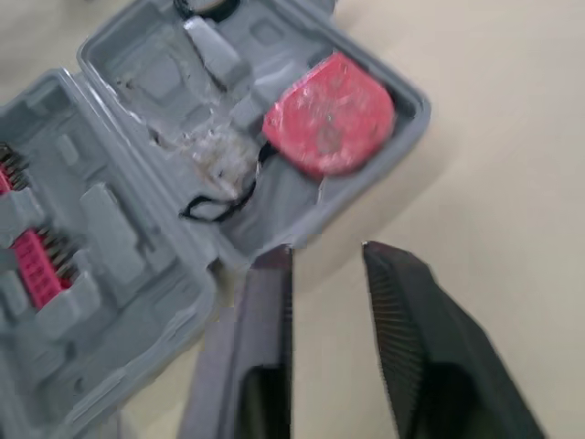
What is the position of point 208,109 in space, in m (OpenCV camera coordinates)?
(-0.051, -0.067, 0.221)

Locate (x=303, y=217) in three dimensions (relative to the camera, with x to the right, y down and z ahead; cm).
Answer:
(0.6, -0.1, 17.9)

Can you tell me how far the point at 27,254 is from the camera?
197 millimetres

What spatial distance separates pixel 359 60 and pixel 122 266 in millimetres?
165

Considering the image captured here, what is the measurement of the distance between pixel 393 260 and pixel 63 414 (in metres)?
0.183

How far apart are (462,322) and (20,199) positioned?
240 millimetres

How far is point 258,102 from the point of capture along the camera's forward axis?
20.2cm

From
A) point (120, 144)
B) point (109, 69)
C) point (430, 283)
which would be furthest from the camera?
point (109, 69)

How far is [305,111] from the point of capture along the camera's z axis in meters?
0.184

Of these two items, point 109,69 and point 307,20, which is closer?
point 307,20

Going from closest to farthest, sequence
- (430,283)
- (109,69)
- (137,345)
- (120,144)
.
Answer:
(430,283), (137,345), (120,144), (109,69)

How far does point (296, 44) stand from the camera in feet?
0.713

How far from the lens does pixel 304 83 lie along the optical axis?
18.8 cm

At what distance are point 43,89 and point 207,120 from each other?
11.2cm

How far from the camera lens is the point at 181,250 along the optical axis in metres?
0.173

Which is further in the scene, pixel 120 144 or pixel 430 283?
pixel 120 144

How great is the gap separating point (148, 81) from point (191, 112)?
0.149 feet

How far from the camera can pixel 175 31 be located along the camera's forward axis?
24.9cm

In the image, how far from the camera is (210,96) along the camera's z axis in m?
0.224

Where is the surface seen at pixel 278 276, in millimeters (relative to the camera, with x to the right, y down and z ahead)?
(-3, 12, 75)

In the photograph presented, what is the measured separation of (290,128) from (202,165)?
0.058 metres

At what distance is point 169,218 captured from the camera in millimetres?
184
